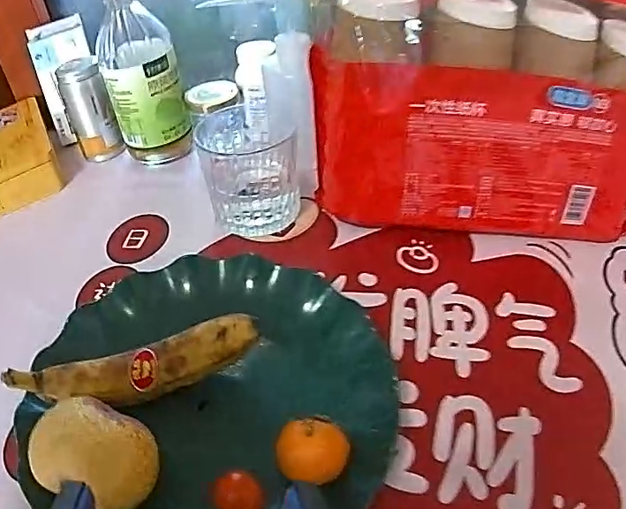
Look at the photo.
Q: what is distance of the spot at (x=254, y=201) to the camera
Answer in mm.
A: 431
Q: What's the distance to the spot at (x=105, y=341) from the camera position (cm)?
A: 35.4
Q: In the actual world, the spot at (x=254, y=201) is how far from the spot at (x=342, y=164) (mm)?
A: 76
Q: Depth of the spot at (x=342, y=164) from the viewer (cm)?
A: 41.4
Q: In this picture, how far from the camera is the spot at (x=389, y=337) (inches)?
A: 14.6
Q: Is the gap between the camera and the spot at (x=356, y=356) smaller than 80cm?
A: Yes
